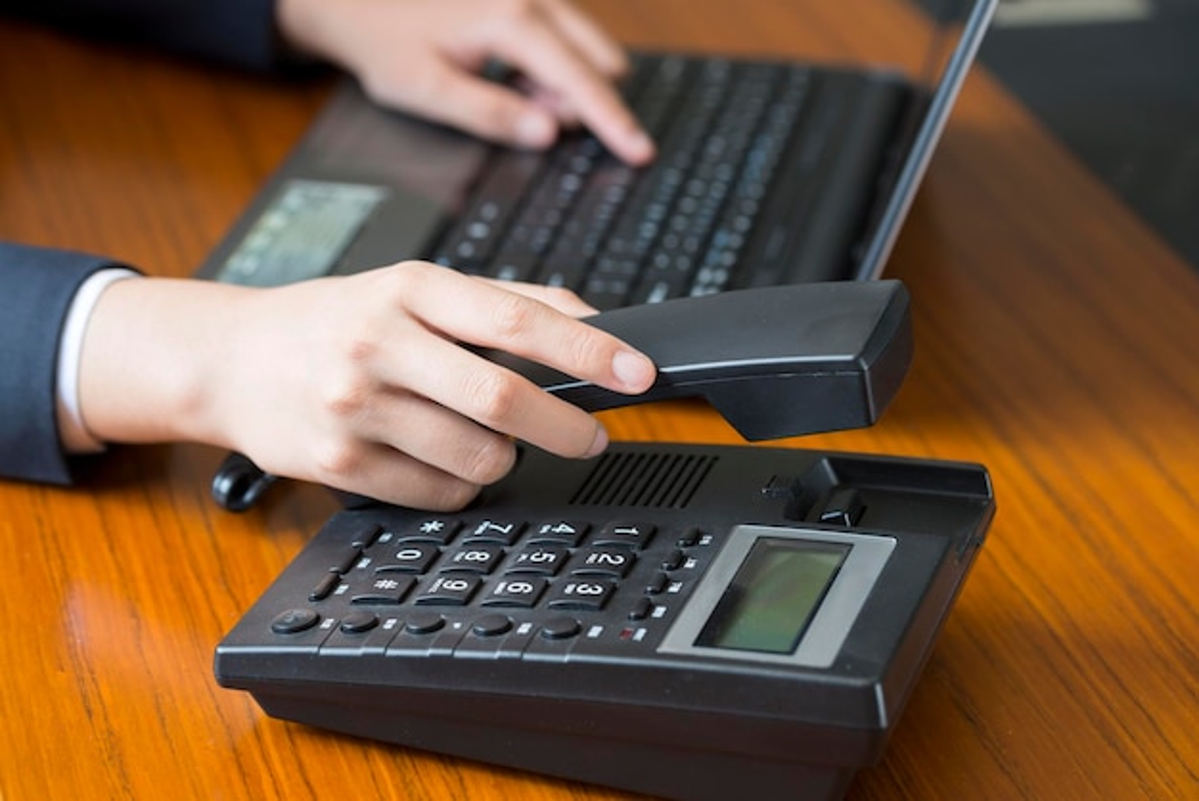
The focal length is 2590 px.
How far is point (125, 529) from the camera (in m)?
0.85
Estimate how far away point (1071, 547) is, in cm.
82.5
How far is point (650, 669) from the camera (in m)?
0.69
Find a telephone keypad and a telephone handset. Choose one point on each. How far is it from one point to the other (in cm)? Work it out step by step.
Telephone keypad: at (498, 585), depth: about 74.3 cm
Telephone handset: at (730, 361), depth: about 74.6 cm
Offset across the image: about 9.3 cm
Depth offset = 74.6 - 74.3 = 0.3 cm
Distance = sqrt(offset across the image^2 + depth offset^2) = sqrt(9.3^2 + 0.3^2) = 9.3 cm
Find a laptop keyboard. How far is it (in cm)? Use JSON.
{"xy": [650, 202], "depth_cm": 98.0}
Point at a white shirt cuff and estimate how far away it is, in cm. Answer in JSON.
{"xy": [71, 359], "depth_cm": 87.0}
